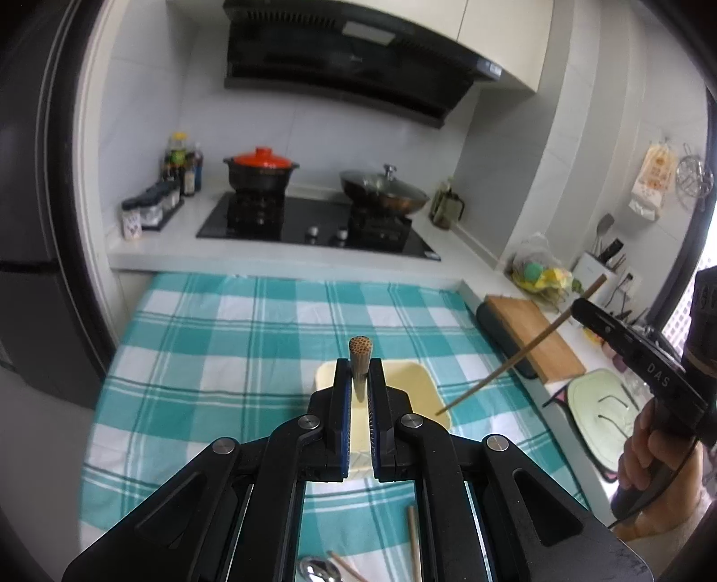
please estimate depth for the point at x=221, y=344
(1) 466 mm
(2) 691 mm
1
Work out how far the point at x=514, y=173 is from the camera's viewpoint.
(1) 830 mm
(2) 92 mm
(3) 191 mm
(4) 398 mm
1
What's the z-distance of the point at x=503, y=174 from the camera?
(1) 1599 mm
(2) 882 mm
2
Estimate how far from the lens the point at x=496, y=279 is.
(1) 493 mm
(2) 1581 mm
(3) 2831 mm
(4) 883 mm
4
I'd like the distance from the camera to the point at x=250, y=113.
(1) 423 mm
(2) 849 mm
2
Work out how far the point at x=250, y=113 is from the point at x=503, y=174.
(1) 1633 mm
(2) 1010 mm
2
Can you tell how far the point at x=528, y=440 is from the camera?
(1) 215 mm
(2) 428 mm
2
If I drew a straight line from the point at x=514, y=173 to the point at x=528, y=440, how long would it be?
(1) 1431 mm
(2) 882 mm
2
